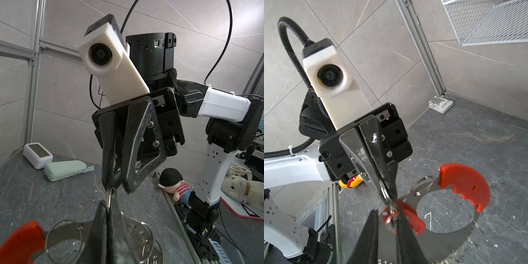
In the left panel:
Estimate, in the real 3D scene, the distance from the surface at [197, 234] to the surface at [61, 219]. ~46.6 centimetres
Tell me the depth offset from the surface at [61, 219] to the surface at [197, 234]. ~14.0 centimetres
i need the depth for the surface at [246, 220] ~78.8 centimetres
